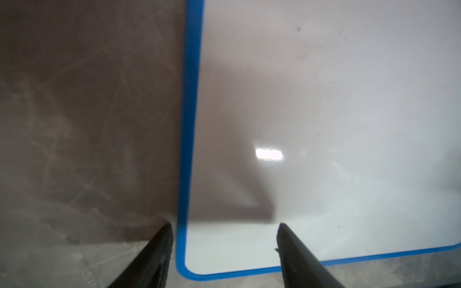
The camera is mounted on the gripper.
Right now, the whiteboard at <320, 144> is 3 inches from the gripper tips.
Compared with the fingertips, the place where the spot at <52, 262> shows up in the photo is lower.
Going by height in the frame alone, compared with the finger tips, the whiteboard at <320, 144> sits higher.
